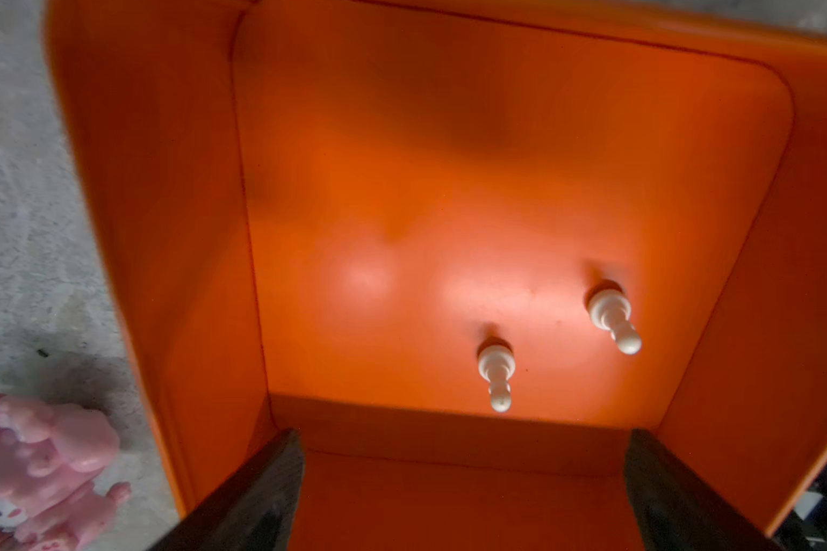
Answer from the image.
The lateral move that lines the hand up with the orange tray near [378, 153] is 2.7 centimeters left.
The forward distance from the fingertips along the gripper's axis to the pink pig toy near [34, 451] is 3.3 centimeters.
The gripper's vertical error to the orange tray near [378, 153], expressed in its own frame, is 5.6 centimeters up.
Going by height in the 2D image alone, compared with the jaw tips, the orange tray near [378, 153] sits higher.
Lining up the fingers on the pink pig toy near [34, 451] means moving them 16.7 centimeters left and 4.6 centimeters down.
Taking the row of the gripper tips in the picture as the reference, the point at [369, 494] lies below it.
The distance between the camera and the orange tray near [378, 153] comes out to 12.3 centimeters.
